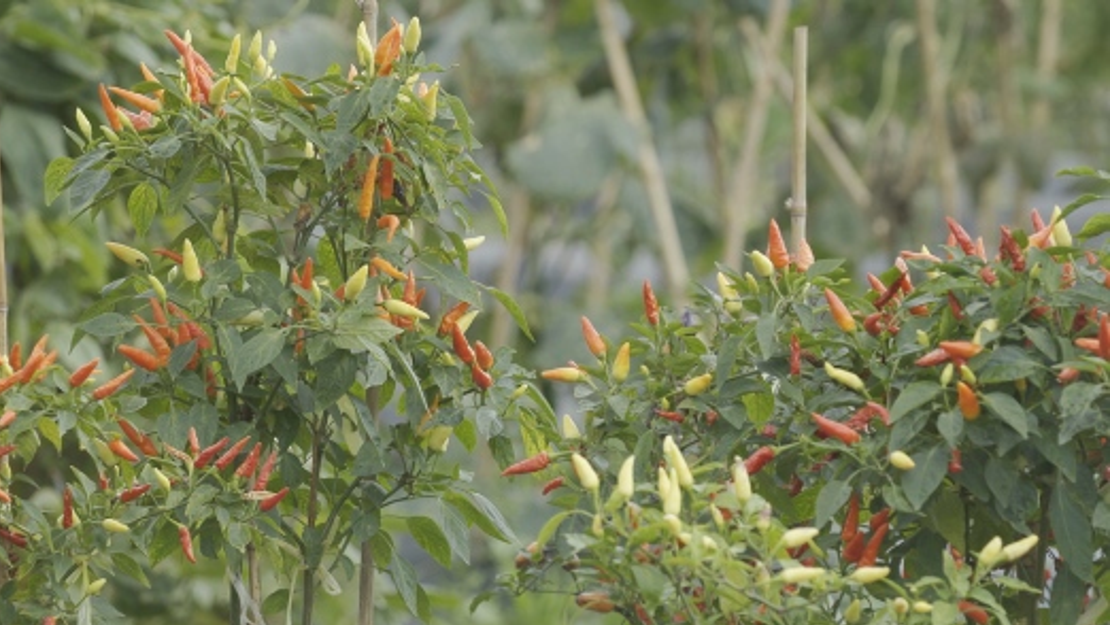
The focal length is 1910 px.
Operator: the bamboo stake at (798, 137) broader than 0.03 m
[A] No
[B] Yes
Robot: A
